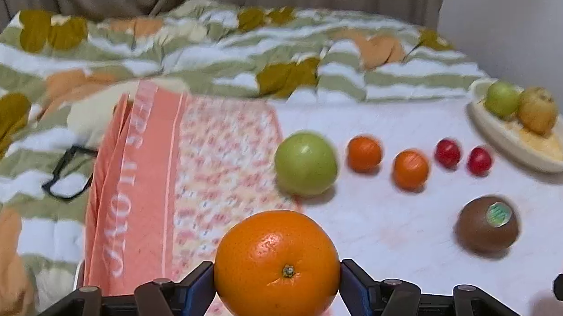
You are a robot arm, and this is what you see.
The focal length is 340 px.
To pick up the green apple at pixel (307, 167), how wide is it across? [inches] 2.0 inches.
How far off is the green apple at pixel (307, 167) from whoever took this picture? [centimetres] 26.9 centimetres.
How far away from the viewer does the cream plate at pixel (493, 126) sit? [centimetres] 34.5 centimetres.
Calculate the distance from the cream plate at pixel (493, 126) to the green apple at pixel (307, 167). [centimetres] 25.6 centimetres.
